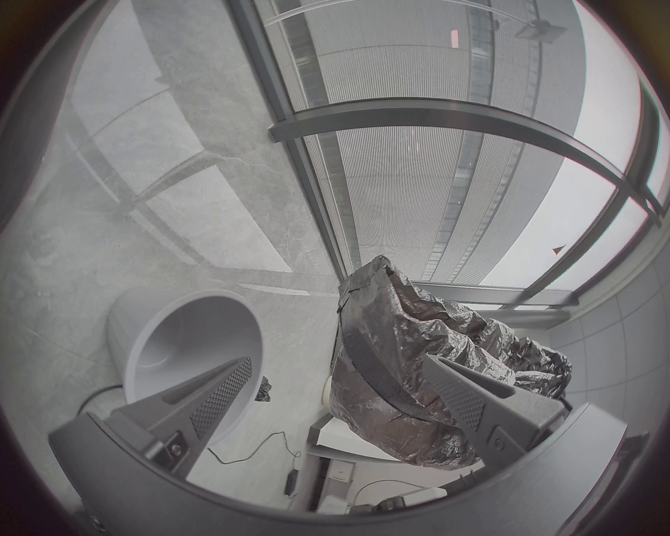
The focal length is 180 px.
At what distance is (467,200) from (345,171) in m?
0.630

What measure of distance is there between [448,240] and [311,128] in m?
0.992

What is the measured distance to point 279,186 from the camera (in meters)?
0.641

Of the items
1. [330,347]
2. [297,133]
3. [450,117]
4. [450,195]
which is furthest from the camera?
[330,347]

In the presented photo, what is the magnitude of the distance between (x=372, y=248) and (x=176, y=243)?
3.601 ft

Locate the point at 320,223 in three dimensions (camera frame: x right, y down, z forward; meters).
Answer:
(-0.084, -0.257, 1.002)

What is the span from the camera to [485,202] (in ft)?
2.428

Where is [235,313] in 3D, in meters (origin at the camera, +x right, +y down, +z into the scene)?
(-0.155, 0.070, 0.256)

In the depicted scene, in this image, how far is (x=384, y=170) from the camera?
741 mm

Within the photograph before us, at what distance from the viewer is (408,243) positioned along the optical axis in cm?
111.7

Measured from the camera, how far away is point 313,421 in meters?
1.189

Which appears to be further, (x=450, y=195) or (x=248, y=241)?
(x=450, y=195)

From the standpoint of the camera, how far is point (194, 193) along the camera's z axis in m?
0.335

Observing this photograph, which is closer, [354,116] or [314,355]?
[354,116]

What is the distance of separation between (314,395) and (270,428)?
23.82 inches

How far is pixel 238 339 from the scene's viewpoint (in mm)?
293

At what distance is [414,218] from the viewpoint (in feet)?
3.104

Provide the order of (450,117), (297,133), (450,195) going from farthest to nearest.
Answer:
(450,195) > (297,133) > (450,117)

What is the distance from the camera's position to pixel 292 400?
846 millimetres

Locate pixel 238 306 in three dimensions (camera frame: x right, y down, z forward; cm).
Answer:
(-14.5, 5.7, 24.8)

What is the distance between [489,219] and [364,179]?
74.6 cm

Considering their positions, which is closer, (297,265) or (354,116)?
(354,116)

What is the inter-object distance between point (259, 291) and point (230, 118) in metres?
0.547
